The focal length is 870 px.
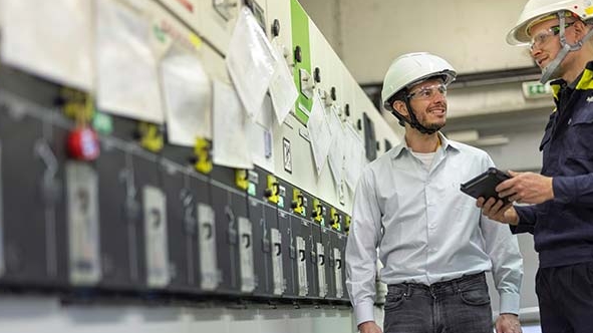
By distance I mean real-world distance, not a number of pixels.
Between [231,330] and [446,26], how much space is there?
16.4 feet

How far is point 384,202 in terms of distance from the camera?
10.0 ft

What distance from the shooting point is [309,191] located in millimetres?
3413

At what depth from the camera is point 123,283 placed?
1.58 meters

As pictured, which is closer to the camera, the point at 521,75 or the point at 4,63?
the point at 4,63

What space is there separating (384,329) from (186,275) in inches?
47.2

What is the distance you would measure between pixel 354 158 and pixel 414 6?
109 inches

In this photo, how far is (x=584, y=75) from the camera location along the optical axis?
2.66 meters

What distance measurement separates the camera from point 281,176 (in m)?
2.92

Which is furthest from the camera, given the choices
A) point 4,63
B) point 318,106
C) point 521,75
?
point 521,75

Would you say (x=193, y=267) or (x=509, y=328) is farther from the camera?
(x=509, y=328)

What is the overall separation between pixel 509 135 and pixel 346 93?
2.84 metres

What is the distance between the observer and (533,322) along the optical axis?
6.76m

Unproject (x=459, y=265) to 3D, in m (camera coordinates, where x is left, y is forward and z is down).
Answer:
(-0.54, 2.88, 0.33)

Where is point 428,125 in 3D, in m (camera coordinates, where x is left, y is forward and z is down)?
(-0.46, 3.02, -0.14)

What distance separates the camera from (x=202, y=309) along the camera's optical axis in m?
2.13

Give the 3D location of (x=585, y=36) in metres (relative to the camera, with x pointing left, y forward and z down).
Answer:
(-0.91, 2.76, -0.41)

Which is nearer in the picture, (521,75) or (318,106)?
(318,106)

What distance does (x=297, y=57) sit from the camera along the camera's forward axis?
335 cm

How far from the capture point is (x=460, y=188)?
9.15ft

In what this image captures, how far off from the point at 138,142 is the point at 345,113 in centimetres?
283

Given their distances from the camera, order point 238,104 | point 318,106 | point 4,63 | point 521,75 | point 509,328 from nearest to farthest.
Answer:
point 4,63 < point 238,104 < point 509,328 < point 318,106 < point 521,75

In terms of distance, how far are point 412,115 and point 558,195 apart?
72 centimetres
